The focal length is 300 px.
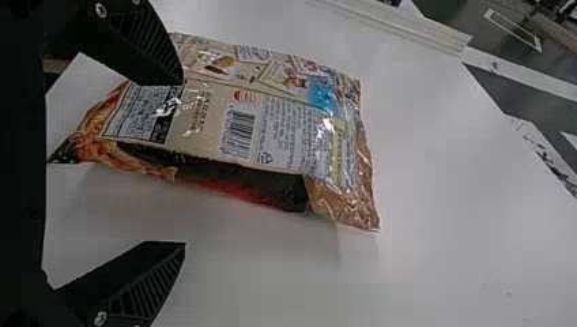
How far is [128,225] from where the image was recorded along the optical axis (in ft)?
0.611

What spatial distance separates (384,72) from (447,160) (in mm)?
177

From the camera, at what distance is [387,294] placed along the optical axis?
21.2 cm

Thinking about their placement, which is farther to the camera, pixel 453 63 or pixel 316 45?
pixel 453 63

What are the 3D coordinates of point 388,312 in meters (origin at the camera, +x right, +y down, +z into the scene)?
(0.066, 0.104, 0.203)

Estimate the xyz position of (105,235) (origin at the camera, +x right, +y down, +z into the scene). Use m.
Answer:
(-0.114, 0.044, 0.178)

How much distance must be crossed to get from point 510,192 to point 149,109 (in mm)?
394

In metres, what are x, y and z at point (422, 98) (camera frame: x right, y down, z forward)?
(0.192, -0.094, 0.438)

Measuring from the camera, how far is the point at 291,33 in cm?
44.2

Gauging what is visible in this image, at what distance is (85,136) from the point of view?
0.626 ft

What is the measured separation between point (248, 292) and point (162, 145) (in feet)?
0.354

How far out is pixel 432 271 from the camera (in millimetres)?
238

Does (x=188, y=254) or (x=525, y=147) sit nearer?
(x=188, y=254)

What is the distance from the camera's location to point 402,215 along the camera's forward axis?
26.7 centimetres

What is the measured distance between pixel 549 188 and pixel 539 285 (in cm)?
17.8

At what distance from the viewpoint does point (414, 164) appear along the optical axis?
1.068 feet

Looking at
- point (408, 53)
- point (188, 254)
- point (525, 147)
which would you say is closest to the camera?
point (188, 254)

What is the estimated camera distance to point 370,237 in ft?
0.787

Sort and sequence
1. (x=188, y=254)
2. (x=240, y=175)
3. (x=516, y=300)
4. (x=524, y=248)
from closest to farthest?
(x=188, y=254) < (x=240, y=175) < (x=516, y=300) < (x=524, y=248)

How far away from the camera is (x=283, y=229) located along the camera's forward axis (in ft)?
0.721

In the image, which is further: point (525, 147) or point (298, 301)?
point (525, 147)

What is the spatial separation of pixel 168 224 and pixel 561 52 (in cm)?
723.1

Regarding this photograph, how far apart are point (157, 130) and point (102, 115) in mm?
42
